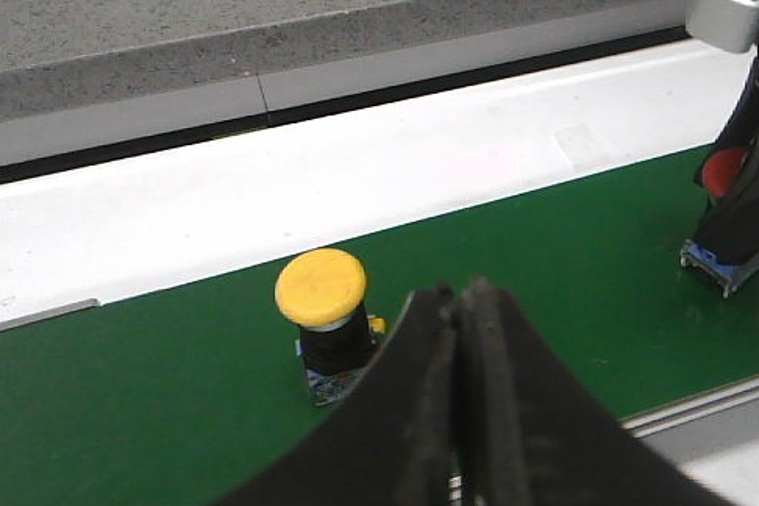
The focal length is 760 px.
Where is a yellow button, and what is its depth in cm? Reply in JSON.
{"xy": [320, 288], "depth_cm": 29.8}
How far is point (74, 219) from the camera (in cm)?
54.6
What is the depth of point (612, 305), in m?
0.39
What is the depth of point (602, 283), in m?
0.40
